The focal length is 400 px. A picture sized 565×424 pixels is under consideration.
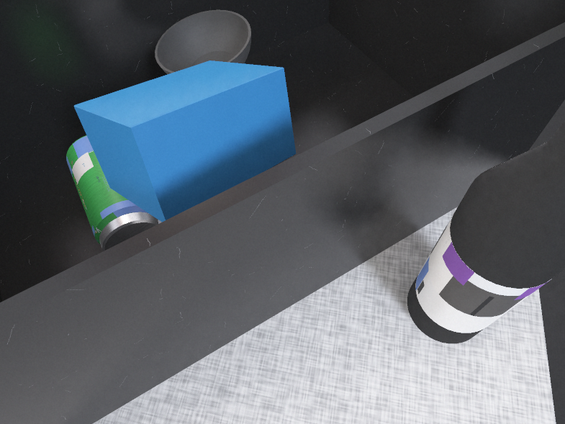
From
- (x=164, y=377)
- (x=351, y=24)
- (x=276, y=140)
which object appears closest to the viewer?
(x=276, y=140)

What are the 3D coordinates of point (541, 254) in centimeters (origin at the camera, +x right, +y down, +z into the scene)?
(14.9, 2.4, 22.7)

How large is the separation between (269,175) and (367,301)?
23.6cm

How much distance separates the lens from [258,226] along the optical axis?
259 mm

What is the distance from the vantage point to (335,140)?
0.247m

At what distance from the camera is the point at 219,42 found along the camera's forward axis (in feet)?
1.764

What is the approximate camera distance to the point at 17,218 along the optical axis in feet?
1.627

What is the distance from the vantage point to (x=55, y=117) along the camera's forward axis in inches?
21.54

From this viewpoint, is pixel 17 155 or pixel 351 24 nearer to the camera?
pixel 17 155

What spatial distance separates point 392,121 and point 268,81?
120 millimetres

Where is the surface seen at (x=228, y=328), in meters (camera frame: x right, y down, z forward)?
(-0.051, 0.109, 0.371)

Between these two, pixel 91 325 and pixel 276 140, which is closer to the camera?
pixel 91 325

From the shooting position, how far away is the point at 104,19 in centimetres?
48.8

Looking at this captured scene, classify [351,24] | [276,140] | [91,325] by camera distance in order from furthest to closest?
[351,24] → [276,140] → [91,325]

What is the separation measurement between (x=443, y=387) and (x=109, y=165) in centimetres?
36.3

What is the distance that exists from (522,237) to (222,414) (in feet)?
0.970

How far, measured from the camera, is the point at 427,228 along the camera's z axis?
0.457m

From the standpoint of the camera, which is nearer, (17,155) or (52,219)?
(52,219)

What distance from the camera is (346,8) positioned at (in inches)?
23.97

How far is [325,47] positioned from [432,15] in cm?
20.2

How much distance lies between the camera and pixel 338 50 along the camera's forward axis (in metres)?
0.631

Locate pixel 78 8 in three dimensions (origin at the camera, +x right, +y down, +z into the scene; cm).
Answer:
(-23.9, -23.7, 46.5)

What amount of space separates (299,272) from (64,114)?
1.367 ft
